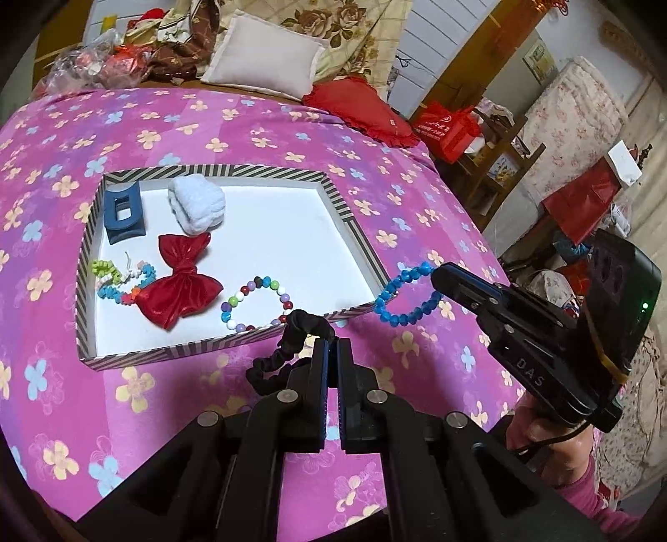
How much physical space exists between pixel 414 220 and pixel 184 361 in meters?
0.474

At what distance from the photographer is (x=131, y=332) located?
0.172 meters

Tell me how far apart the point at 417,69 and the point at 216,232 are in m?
1.329

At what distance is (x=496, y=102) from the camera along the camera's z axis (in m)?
1.073

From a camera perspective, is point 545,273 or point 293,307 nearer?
point 293,307

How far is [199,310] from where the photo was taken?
21.6 cm

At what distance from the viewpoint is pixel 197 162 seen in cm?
32.4

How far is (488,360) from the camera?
37.0cm

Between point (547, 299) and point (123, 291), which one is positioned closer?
point (123, 291)

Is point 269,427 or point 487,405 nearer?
point 269,427

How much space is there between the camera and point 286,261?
0.295 meters

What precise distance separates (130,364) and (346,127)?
761mm

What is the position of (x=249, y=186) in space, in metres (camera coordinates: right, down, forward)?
(-0.120, -0.134, 0.335)

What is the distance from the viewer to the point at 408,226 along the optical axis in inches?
18.72

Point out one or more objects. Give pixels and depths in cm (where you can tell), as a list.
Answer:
- white fluffy scrunchie (198,204): 23.2 cm
- blue bead bracelet (407,294)
- red bow (181,283): 20.0 cm
- red bag (452,127): 101.7 cm
- striped-rim tray (367,254): 32.9 cm
- multicolour bead bracelet (257,302)

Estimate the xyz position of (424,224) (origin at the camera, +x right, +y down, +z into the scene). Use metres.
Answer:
(0.191, -0.117, 0.511)

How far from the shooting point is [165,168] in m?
0.243

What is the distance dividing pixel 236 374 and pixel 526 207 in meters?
1.851
